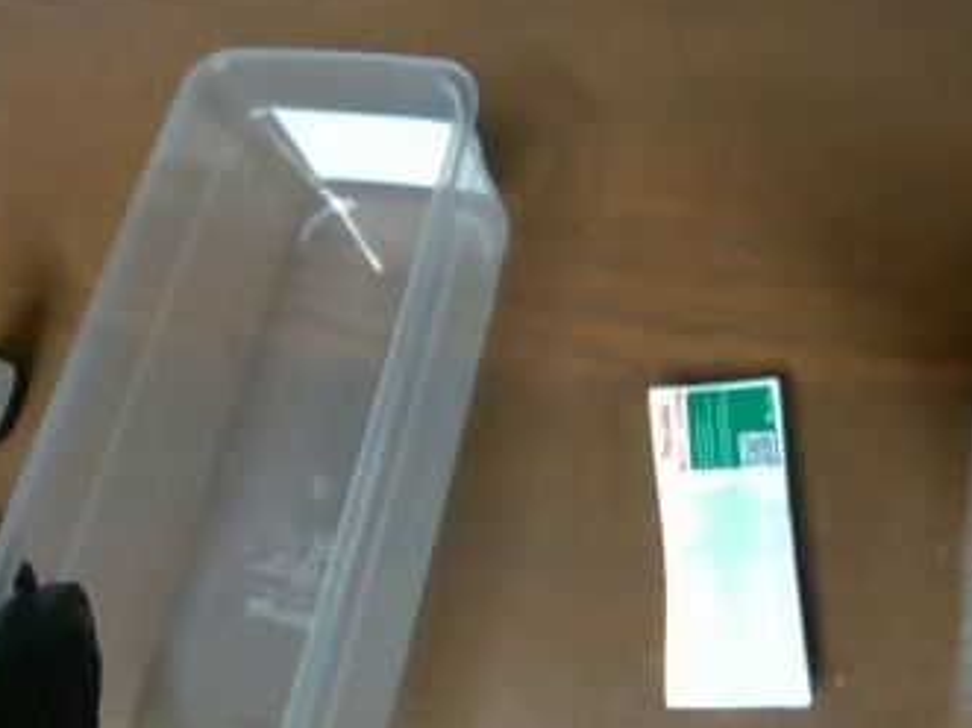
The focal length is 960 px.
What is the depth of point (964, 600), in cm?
33.5
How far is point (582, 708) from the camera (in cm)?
36.7
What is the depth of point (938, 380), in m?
0.386
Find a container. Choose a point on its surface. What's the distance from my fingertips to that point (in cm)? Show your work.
Where the fingertips would meet: pixel (561, 668), depth ≈ 9.5 cm
Container: pixel (230, 497), depth ≈ 43.1 cm
Forward = object depth - fingertip depth = 43.1 - 9.5 = 33.6 cm
Right of the fingertips ≈ -15.1 cm
Down from the fingertips ≈ 4.6 cm
Straight-line distance = √(forward² + right² + down²) = √(33.6² + (-15.1)² + 4.6²) = 37.1 cm
